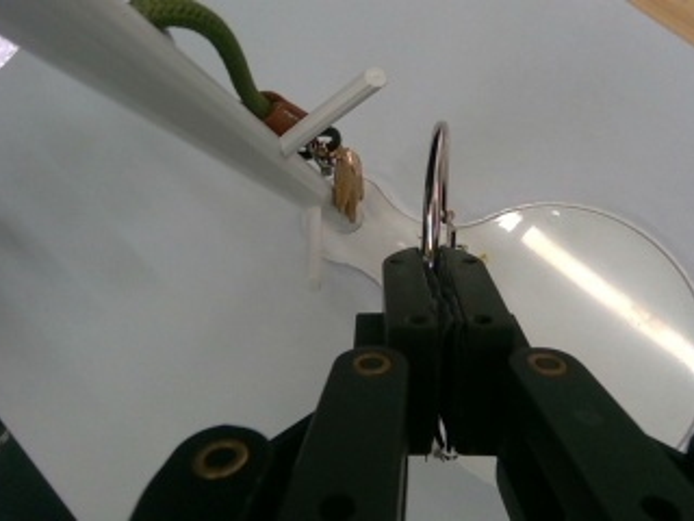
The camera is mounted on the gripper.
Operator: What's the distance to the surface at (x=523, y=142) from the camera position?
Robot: 28.6cm
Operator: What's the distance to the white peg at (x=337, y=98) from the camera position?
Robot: 15.2cm
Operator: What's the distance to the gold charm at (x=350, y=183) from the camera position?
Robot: 25.4cm
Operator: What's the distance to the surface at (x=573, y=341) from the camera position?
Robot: 25.8cm
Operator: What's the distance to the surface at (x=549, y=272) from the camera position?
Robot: 26.6cm
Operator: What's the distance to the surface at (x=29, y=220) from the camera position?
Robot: 38.4cm
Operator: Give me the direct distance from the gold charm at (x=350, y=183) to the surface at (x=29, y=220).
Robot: 27.8cm
